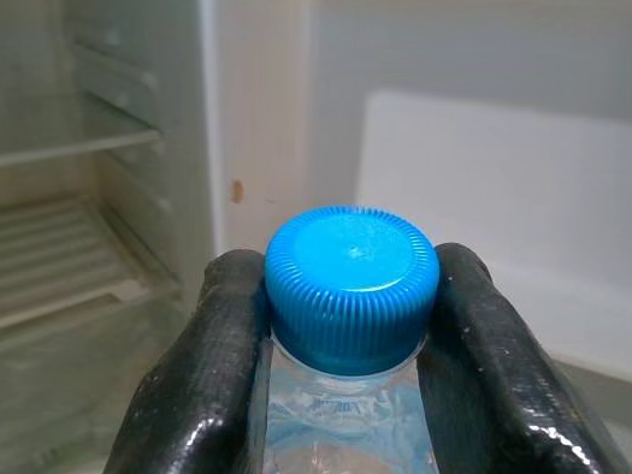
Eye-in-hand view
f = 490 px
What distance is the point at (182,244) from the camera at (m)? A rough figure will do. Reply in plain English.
Somewhere near 0.52 meters.
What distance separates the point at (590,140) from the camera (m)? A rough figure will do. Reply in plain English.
Roughly 0.27 meters.
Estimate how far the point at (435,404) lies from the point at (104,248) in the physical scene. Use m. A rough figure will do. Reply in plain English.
Close to 0.57 meters.
